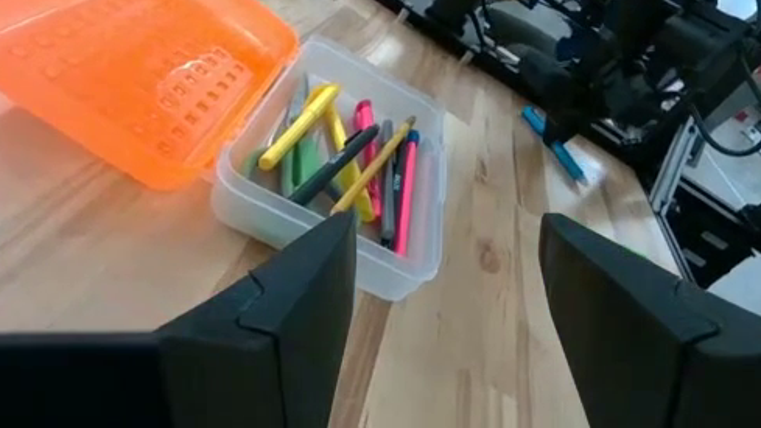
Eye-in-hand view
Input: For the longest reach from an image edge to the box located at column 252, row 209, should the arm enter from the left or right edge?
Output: right
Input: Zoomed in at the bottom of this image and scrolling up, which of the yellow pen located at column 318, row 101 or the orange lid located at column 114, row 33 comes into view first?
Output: the yellow pen
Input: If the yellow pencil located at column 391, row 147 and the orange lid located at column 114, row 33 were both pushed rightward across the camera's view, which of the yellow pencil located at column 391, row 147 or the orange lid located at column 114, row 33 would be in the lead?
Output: the yellow pencil
